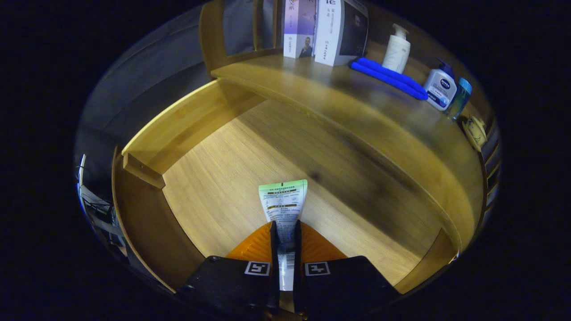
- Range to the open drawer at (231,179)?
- 19.6 centimeters
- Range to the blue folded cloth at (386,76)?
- 14.5 centimeters
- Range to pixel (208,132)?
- 23.1 centimeters
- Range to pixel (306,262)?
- 6.3 centimeters
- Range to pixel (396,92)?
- 14.0 centimeters
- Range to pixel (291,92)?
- 11.3 centimeters
